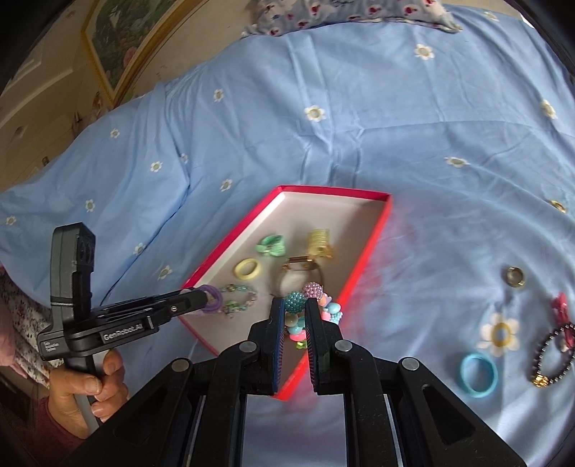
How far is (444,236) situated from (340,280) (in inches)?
5.49

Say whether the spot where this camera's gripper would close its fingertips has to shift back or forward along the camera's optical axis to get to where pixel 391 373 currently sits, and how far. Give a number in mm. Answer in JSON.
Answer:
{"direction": "back", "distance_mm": 66}

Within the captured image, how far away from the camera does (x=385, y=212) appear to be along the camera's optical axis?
264mm

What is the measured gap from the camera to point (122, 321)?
0.116 meters

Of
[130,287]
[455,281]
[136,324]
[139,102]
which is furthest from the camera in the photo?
[139,102]

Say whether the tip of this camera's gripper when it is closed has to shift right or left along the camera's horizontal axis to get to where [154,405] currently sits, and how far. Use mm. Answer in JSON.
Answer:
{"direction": "left", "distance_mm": 44}

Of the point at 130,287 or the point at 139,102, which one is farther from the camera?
the point at 139,102

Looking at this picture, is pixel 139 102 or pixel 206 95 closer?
pixel 206 95

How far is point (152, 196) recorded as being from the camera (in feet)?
2.135

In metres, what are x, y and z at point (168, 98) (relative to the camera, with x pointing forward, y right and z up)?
(0.662, -0.518, 0.618)

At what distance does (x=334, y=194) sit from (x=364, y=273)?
0.513ft

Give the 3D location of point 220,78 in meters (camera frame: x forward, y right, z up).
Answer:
(0.498, -0.217, 0.507)

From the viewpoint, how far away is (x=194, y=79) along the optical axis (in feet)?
1.820

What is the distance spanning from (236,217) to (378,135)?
35.6cm

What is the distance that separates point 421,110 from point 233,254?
0.474 m

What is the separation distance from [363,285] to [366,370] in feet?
0.573

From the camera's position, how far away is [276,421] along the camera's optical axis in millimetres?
149

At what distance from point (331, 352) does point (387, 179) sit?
1.073 feet

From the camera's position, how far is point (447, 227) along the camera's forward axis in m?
0.225

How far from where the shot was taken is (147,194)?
0.645 meters

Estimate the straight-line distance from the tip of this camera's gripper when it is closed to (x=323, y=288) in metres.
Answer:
0.118

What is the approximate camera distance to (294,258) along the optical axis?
0.264 m

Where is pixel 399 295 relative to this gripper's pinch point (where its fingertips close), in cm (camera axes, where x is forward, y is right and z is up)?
(7.0, 10.6, -1.2)

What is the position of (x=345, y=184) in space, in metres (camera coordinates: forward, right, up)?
(0.384, 0.098, 0.113)

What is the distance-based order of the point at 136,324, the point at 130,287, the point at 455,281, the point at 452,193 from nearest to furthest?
the point at 136,324 < the point at 455,281 < the point at 452,193 < the point at 130,287

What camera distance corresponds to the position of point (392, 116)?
380mm

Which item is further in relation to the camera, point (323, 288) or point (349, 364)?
point (323, 288)
